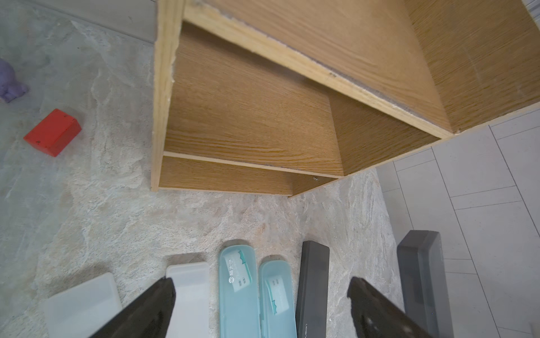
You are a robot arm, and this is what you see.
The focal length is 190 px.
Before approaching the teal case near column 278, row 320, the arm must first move 1.2 inches to the right and 12.3 inches down.
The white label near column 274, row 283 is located 13.0 inches from the end effector's fingertips.
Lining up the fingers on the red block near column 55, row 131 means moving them 11.6 inches to the left and 0.8 inches up.
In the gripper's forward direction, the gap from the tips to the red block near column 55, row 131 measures 8.1 inches.
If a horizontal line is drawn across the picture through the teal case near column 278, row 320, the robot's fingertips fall above it.
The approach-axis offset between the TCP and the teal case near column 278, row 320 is 5.8 inches.
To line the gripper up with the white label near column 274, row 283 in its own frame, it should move 1.0 inches to the right and 10.6 inches down.
